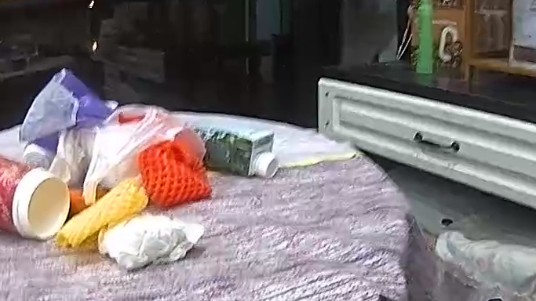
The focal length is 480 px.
Q: Hooking the white tissue wad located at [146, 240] and towing it rightward across the picture would take it which way, away from the centre or toward the centre?
A: toward the centre
Q: Would rotating the camera to the right push the white tissue wad further from the centre of view?
A: yes
